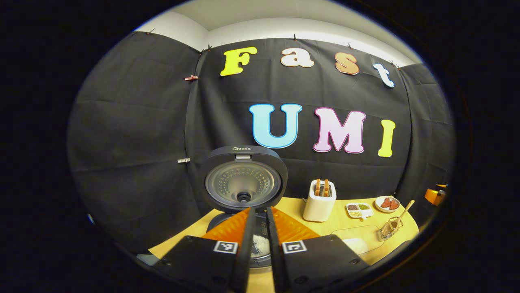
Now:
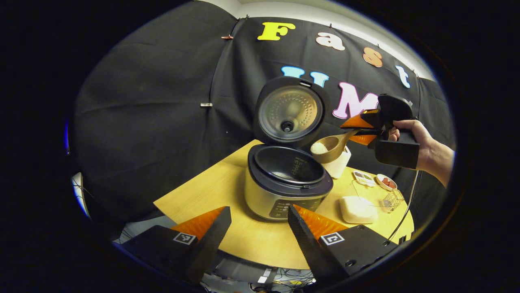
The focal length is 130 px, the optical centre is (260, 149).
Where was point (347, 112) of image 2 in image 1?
[330, 143]
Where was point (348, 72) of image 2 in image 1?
[323, 93]
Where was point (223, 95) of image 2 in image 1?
[198, 147]
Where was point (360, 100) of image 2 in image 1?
[342, 124]
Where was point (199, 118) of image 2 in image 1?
[179, 174]
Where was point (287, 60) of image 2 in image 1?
[254, 97]
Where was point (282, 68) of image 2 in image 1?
[250, 108]
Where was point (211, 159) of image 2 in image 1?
[200, 211]
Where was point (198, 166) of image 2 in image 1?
[190, 216]
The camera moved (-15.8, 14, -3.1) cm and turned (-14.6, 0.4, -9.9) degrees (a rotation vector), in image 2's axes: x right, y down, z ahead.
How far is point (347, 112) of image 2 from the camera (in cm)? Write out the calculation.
In image 1: (330, 143)
Lens distortion: too large to triangulate
Estimated depth ≈ 69.9 cm
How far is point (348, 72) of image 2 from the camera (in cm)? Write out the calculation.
In image 1: (323, 93)
Lens distortion: too large to triangulate
Estimated depth ≈ 59.7 cm
